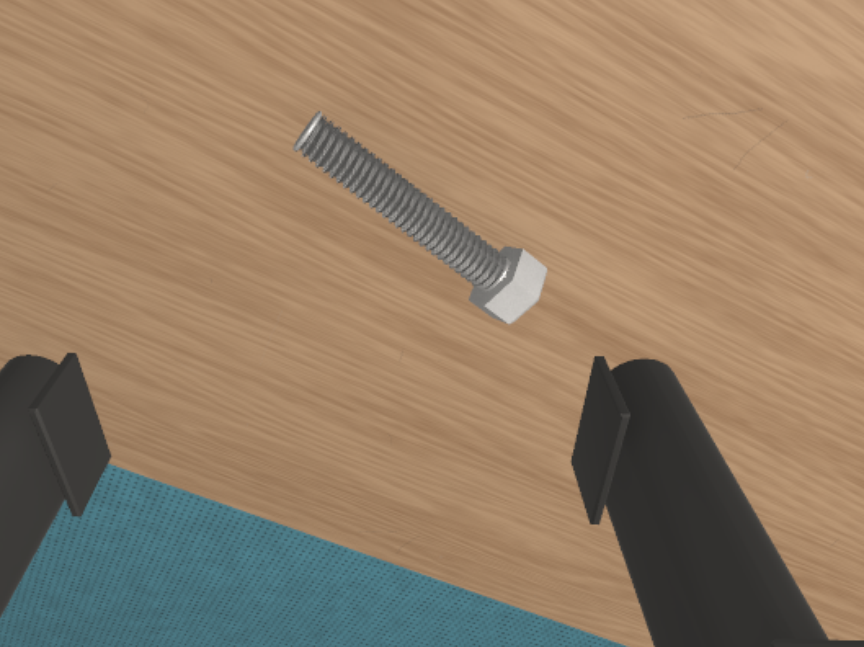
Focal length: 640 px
The bolt is to the right of the end effector, true? (yes/no)
Yes.
Verify: TCP axis passes within 11 millimeters of the point at x=340, y=85. (yes/no)
No.
How far left or right of the fingertips is the point at x=552, y=512? (Unit: millimetres) Reply in plain English.
96 millimeters to the right to line up with the point at x=552, y=512.
Does the hand's line of travel pass the point at x=340, y=118 at a distance of 30 millimeters or less? (yes/no)
Yes.
How far does the hand need to go straight ahead to be even with the bolt? (Unit: millimetres) Reply in plain English.
Approx. 121 millimeters.
